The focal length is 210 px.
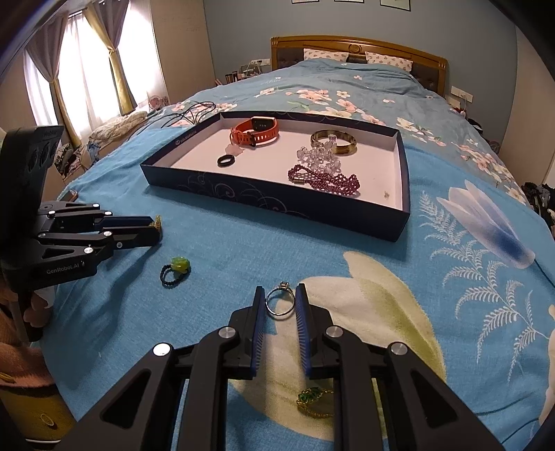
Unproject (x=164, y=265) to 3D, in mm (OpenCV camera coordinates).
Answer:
(-93, 20, 155)

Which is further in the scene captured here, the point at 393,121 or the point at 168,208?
the point at 393,121

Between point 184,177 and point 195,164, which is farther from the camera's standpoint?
point 195,164

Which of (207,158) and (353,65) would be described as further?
(353,65)

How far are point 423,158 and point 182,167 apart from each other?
1.082ft

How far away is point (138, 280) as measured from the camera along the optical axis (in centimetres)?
14.6

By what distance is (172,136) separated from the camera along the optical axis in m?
0.328

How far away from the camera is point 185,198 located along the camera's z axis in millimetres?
209

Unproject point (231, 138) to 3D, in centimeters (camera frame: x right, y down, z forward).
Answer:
(-7.1, -15.2, 28.9)

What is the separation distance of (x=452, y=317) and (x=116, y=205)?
1.209 ft

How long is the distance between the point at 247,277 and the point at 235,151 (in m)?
0.183

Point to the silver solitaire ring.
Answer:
[279, 302]

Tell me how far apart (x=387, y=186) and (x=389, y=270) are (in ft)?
0.344

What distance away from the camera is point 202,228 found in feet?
0.586

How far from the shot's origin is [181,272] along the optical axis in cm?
14.4

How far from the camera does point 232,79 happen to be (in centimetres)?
188.5

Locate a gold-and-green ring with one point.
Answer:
[314,399]

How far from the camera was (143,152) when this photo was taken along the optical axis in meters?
0.326

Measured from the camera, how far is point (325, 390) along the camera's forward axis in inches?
3.53
